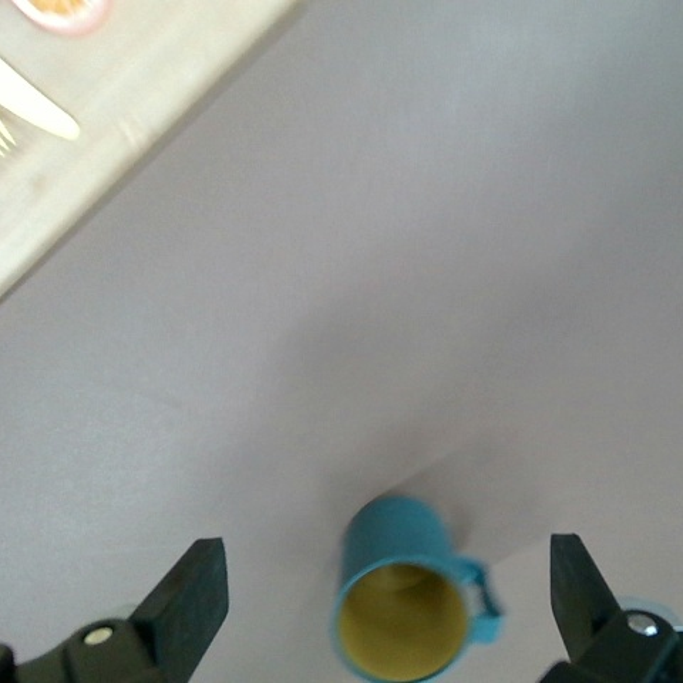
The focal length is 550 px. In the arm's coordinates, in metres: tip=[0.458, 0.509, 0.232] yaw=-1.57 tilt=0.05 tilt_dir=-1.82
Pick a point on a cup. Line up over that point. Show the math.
Cup: at (382, 641)
Where the gripper would land: (391, 387)
Offset right in the picture ≈ -0.009 m
Offset up in the picture ≈ -0.149 m
Picture right, in the arm's axes = (cos(yaw), sin(yaw)) = (cos(-1.57), sin(-1.57)) = (0.001, -1.000)
Picture up, in the arm's axes = (-sin(yaw), cos(yaw)) = (1.000, 0.001)
Move = offset right × picture right + offset up × picture up = -0.009 × (0.001, -1.000) + (-0.149) × (1.000, 0.001) = (-0.149, 0.009) m
New position = tip + move = (0.458, 0.509) + (-0.149, 0.009) = (0.309, 0.518) m
Distance to move = √((-0.149)² + 0.009²) = 0.149 m
Already lined up (within 0.02 m)? 0.149 ≥ 0.02, so no
